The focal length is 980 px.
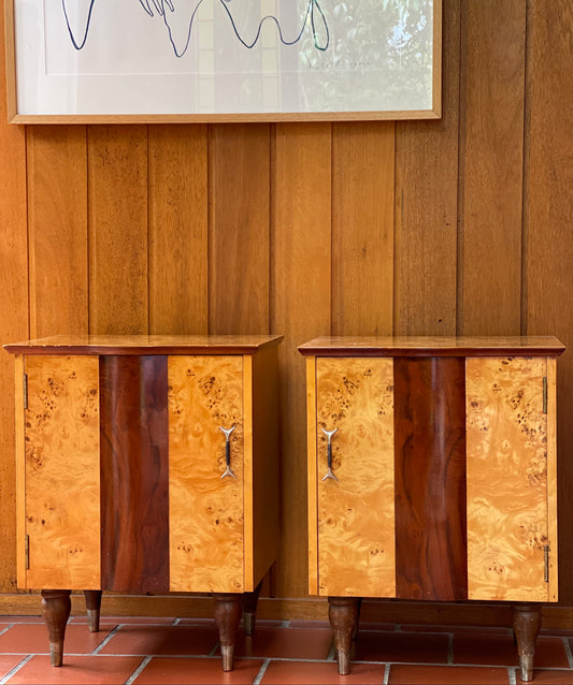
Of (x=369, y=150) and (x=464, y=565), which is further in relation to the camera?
(x=369, y=150)

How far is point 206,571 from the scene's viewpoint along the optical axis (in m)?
2.25

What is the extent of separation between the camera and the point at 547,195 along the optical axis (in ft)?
8.42

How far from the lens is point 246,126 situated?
105 inches

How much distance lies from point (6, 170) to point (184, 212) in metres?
0.51

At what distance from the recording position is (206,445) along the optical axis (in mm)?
2242

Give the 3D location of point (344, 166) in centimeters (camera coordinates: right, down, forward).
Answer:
(16, -48, 264)

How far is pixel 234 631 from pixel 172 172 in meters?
1.23

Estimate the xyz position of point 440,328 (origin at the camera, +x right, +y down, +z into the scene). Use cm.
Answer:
(41, -4, 262)

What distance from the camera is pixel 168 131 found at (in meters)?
2.69

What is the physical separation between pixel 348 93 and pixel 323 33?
0.56 feet

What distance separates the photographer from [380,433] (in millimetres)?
2199

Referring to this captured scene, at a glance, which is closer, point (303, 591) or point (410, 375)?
point (410, 375)

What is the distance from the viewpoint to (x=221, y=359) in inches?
87.5

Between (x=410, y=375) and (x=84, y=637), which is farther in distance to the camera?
(x=84, y=637)

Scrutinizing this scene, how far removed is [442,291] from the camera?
2.62 metres

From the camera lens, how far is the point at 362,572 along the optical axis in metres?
2.22

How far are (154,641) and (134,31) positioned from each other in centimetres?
162

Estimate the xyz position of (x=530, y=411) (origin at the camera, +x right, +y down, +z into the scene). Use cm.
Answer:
(54, 15, 215)

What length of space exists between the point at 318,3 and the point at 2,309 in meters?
1.21

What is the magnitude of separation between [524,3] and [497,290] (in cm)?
75
